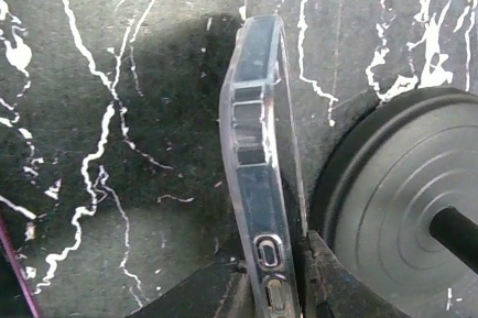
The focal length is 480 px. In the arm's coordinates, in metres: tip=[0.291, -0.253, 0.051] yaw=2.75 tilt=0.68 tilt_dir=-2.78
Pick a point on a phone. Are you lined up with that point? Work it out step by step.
Phone: pixel (263, 167)
Going straight down, the gripper lands at: (223, 191)
Gap right in the picture ≈ -0.021 m (measured in the arm's xy plane; from this camera angle, the point appears right of the landing spot)
Gap up in the picture ≈ 0.040 m
Picture right, in the arm's axes = (cos(yaw), sin(yaw)) = (cos(2.75), sin(2.75)) = (-0.924, 0.382)
Picture up, in the arm's axes = (-sin(yaw), cos(yaw)) = (-0.382, -0.924)
Move = gap right × picture right + gap up × picture up = -0.021 × (-0.924, 0.382) + 0.040 × (-0.382, -0.924) = (0.004, -0.045) m
New position = tip + move = (0.291, -0.253) + (0.004, -0.045) = (0.295, -0.298) m
Distance to move = √(0.004² + (-0.045)²) = 0.045 m
Lined up (within 0.02 m)? 0.045 ≥ 0.02, so no
